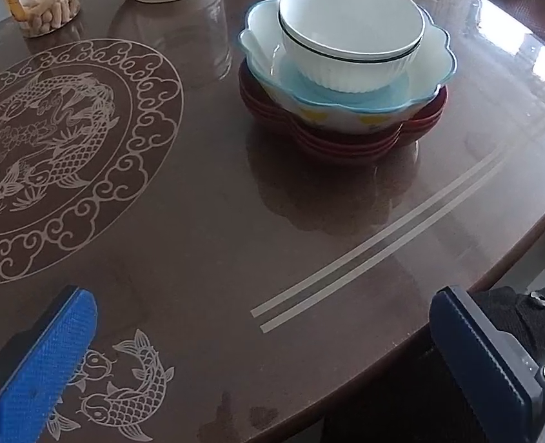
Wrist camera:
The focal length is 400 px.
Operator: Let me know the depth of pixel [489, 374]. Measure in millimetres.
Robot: I'd estimate 80 mm.
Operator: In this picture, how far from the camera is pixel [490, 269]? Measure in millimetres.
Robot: The camera is 285 mm from pixel [490, 269].
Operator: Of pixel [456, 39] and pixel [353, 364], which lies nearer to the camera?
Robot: Pixel [353, 364] is closest.
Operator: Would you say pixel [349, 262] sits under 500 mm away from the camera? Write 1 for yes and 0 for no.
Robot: 1
